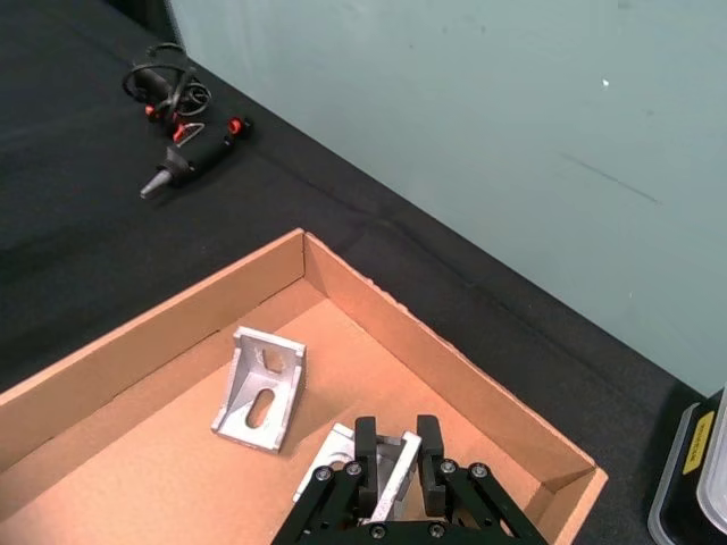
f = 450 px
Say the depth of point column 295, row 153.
Approximately 15.3 inches
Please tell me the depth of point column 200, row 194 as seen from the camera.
Approximately 13.5 inches
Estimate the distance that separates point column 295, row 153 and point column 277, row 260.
Approximately 6.1 inches
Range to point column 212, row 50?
Approximately 36.9 inches
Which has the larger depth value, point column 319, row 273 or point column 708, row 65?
Point column 708, row 65
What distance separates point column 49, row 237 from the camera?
Approximately 11.7 inches
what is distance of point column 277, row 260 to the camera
Approximately 10.5 inches
